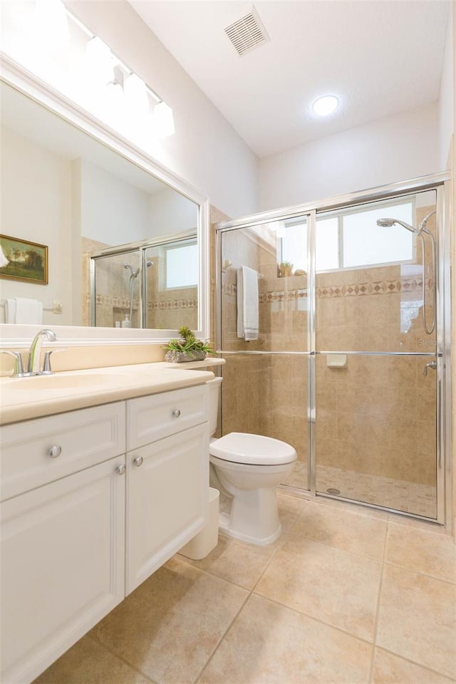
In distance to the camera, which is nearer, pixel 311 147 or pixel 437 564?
pixel 437 564

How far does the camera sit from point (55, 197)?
1.30 metres

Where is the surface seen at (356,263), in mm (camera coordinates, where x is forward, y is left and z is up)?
(2260, -894, 547)

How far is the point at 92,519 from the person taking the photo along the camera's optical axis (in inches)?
31.7

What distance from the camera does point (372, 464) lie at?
2.28 meters

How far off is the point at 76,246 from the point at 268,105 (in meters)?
1.82

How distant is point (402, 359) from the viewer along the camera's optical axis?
6.94 feet

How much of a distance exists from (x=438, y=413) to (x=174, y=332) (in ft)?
5.02

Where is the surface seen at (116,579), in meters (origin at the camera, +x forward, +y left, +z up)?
(0.88, 0.30, -0.64)

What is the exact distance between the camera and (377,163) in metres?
2.45

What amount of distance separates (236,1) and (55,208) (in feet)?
4.57

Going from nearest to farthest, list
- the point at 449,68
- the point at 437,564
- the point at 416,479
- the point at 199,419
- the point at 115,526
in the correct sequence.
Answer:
the point at 115,526, the point at 199,419, the point at 437,564, the point at 449,68, the point at 416,479

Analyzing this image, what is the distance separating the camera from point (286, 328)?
7.44ft

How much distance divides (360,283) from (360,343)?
0.42 meters

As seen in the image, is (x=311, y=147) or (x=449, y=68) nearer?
(x=449, y=68)

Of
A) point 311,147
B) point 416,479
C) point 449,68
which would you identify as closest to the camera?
point 449,68

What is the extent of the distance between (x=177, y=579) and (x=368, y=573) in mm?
807

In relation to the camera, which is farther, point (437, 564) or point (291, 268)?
point (291, 268)

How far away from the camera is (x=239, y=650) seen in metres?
1.04

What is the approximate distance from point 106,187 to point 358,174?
1950 millimetres

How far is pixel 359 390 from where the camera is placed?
7.48 feet

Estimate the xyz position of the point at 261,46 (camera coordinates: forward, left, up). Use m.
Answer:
(1.85, -0.19, 1.68)

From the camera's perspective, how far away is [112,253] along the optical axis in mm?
1539
